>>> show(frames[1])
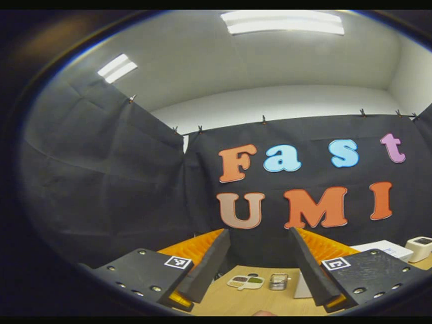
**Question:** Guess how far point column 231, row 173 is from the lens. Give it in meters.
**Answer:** 1.066m.

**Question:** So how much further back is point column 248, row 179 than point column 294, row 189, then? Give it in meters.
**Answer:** 0.176m.

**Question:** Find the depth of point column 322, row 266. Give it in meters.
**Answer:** 0.051m.

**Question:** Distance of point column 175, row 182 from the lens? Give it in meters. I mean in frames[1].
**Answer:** 1.219m.

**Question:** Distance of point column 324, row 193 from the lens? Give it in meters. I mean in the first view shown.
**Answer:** 0.692m.

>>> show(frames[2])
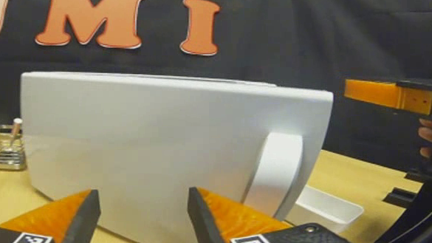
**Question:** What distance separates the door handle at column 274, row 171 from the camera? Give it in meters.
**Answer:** 0.143m.

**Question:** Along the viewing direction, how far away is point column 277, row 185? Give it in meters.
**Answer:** 0.143m.

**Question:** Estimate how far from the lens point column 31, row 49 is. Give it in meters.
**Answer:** 0.579m.

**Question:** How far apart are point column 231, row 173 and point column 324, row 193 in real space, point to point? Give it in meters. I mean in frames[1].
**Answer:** 0.604m.

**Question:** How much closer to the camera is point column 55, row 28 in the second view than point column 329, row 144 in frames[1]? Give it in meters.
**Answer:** 0.155m.

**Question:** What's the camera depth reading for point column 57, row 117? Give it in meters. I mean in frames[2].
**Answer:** 0.222m.

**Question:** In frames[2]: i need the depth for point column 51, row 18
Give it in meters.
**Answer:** 0.579m.

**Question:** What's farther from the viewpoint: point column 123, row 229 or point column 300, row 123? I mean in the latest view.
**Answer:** Point column 123, row 229.

